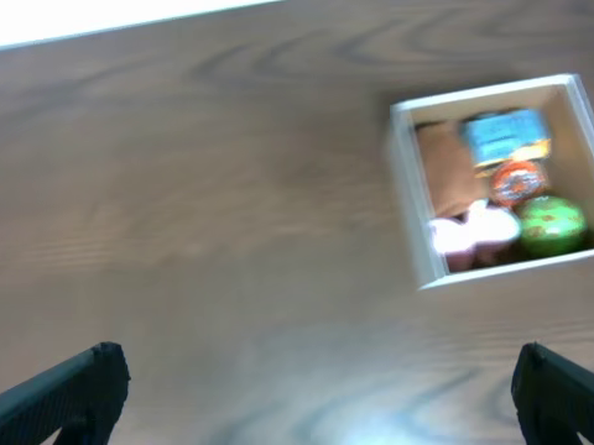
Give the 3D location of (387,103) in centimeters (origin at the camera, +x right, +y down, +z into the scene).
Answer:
(12.1, -15.8, 52.6)

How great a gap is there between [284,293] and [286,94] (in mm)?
263

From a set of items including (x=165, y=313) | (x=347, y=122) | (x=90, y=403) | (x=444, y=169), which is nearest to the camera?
(x=90, y=403)

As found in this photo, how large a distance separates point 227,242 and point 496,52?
17.41 inches

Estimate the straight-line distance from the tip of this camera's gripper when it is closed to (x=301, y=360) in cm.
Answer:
38.2

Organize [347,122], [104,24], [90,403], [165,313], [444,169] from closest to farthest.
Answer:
[90,403] → [444,169] → [165,313] → [347,122] → [104,24]

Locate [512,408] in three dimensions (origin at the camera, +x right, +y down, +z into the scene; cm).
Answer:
(23.7, 20.4, 42.6)

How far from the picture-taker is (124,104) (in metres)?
0.555

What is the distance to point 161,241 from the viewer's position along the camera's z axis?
0.503 meters

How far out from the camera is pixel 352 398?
1.451 ft

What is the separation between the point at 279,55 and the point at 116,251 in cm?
33.7

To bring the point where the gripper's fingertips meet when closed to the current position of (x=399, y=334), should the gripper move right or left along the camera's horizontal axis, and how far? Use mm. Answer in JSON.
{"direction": "right", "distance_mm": 114}

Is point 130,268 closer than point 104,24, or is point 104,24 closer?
point 130,268

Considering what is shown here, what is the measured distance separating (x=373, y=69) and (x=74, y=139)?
412mm

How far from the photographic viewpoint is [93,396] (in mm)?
87

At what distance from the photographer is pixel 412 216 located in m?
0.434

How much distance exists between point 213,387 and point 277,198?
0.233 metres

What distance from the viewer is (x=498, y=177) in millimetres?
446

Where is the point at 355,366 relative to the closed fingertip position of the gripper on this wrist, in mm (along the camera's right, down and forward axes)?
(64, 129, 355)

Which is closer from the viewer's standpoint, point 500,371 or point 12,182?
point 500,371

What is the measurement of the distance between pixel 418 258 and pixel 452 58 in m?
0.283

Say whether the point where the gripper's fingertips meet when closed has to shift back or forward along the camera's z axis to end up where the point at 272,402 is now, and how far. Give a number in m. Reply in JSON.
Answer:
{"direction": "forward", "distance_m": 0.352}

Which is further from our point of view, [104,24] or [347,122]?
[104,24]

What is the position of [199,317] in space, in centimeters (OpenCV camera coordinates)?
(-11.3, 11.1, 47.7)

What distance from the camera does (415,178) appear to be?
0.392 metres

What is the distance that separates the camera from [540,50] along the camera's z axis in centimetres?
53.0

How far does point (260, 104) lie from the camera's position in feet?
1.768
